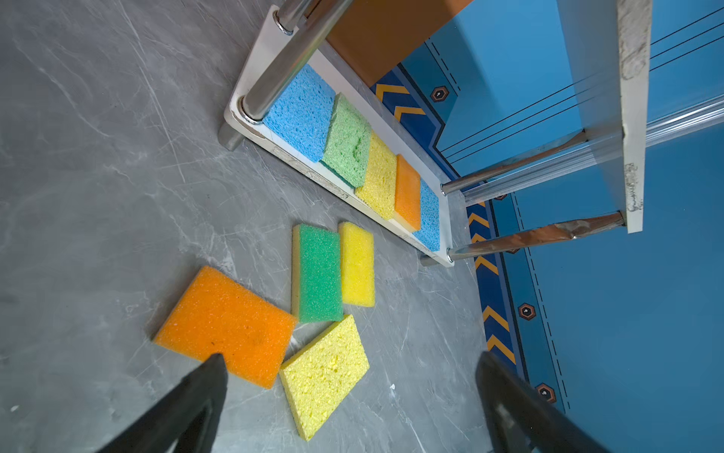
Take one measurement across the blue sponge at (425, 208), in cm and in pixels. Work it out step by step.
True span: about 12.5 cm
Edges: (425, 182), (426, 246)
Span in the image = sqrt((426 - 425)^2 + (246 - 182)^2) = 64 px
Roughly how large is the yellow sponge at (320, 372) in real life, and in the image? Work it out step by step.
True span: about 12.1 cm
Edges: (291, 408), (357, 329)
Span in the image = sqrt((357 - 291)^2 + (408 - 329)^2) = 103 px
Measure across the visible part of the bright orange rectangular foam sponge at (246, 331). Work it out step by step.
True span: about 11.4 cm
Edges: (178, 303), (286, 348)
Span in the image = sqrt((286 - 178)^2 + (348 - 303)^2) = 117 px
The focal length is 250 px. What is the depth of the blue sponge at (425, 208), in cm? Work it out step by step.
Depth = focal length * true span / span in the image = 250 * 12.5 / 64 = 48.8 cm
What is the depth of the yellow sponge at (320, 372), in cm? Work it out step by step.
Depth = focal length * true span / span in the image = 250 * 12.1 / 103 = 29.4 cm
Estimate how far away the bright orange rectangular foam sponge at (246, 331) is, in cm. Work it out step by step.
Depth = focal length * true span / span in the image = 250 * 11.4 / 117 = 24.4 cm
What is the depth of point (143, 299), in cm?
21.6
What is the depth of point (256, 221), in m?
0.31
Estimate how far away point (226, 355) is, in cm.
23.1
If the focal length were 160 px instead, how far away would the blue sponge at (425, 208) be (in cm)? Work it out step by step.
Depth = focal length * true span / span in the image = 160 * 12.5 / 64 = 31.2 cm
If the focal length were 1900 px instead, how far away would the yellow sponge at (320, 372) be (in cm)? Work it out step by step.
Depth = focal length * true span / span in the image = 1900 * 12.1 / 103 = 223.2 cm
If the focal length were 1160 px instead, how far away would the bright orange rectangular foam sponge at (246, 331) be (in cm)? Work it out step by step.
Depth = focal length * true span / span in the image = 1160 * 11.4 / 117 = 113.0 cm
